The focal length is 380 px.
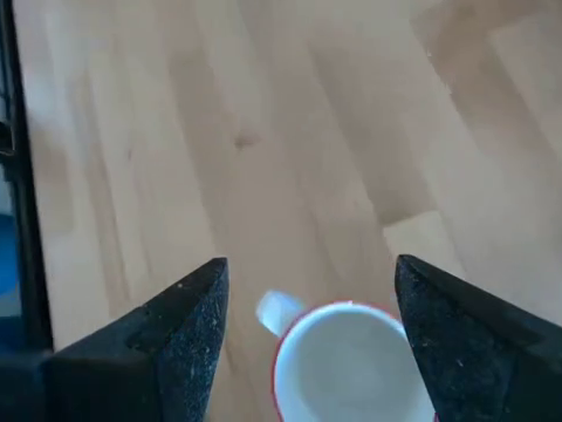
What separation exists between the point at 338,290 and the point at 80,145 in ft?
1.044

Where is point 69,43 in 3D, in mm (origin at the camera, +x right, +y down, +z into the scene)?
(-256, -202, 458)

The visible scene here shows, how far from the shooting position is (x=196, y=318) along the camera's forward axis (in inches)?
2.83

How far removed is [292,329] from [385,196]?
0.494ft

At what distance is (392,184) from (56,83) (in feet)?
1.327

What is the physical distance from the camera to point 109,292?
36.2 cm

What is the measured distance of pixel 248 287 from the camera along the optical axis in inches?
12.72

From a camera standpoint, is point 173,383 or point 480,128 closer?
point 173,383

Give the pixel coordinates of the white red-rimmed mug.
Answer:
(354,362)

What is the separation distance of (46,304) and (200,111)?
0.249 metres

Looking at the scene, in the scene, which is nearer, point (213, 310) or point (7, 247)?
point (213, 310)

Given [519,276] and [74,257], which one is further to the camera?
[74,257]

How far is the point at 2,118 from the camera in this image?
424 mm

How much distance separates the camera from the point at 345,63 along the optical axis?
0.344m

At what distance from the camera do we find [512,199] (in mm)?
281

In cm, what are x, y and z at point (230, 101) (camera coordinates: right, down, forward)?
(-4.9, -10.6, 37.1)

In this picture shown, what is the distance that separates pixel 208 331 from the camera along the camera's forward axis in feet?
0.262

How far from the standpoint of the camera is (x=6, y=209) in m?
0.409
